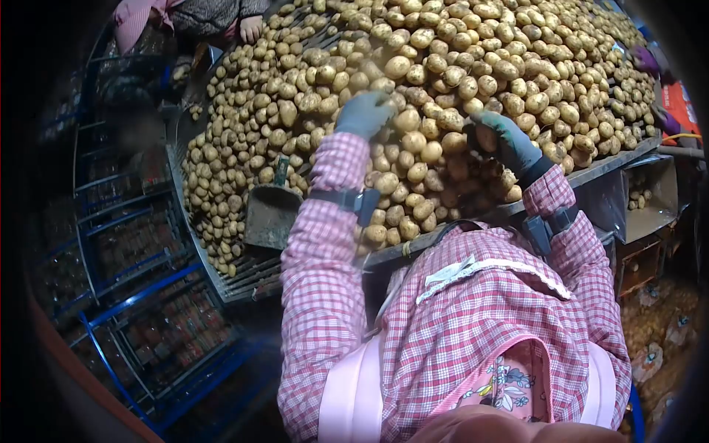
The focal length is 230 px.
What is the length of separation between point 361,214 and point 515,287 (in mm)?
287

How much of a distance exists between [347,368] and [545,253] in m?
0.348

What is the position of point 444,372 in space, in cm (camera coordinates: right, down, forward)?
(6.2, 11.0, 15.0)

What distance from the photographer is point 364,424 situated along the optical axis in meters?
0.142

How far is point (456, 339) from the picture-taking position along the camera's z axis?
0.531 ft

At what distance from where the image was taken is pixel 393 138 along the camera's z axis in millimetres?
522

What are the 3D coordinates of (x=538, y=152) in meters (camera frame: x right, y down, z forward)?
(0.286, -0.138, 0.280)

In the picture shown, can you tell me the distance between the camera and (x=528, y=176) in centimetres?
31.4

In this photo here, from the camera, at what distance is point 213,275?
3.324ft

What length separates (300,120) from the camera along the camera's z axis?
0.563 m

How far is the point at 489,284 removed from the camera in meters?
0.178

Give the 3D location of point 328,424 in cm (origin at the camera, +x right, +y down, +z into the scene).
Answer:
(-3.3, 16.4, 14.2)

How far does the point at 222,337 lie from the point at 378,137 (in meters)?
4.283

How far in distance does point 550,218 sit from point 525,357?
0.814 ft

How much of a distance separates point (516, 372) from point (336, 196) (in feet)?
1.105

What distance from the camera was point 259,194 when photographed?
2.076ft

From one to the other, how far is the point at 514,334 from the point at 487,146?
0.327 metres

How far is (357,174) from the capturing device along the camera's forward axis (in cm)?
35.5
